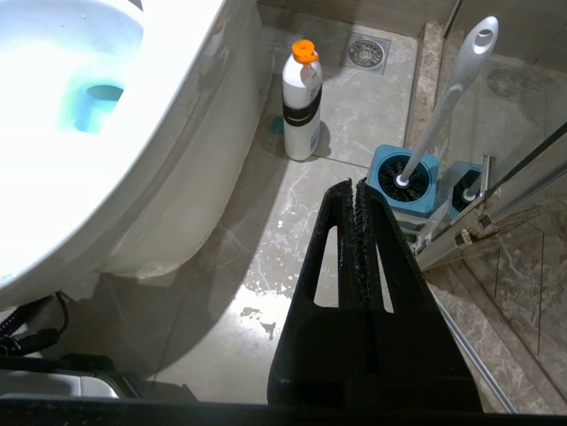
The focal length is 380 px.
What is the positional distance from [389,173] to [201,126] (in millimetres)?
275

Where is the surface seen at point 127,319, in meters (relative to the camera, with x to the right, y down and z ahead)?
(-0.254, 0.173, 0.642)

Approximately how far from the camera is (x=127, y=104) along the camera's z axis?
13.12 inches

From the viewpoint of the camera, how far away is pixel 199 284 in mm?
653

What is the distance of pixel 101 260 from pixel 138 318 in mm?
291

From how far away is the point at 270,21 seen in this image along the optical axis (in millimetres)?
845

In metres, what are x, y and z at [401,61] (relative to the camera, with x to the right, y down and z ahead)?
(0.255, -0.330, 0.811)

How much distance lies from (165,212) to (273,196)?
241 millimetres

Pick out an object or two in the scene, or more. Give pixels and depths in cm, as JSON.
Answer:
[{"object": "brush holder", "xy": [403, 180], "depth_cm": 53.5}, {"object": "orange cap", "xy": [304, 52], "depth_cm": 49.4}]

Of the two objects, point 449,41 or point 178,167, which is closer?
point 178,167

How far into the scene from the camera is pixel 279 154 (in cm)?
73.3

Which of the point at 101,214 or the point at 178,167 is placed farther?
the point at 178,167

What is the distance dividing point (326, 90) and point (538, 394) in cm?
65.5

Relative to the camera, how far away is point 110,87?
0.544 m

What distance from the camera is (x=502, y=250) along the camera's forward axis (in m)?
0.634

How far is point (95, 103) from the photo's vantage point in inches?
21.92

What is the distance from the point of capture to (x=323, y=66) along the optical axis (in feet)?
2.639

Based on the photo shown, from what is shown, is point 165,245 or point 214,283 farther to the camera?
point 214,283
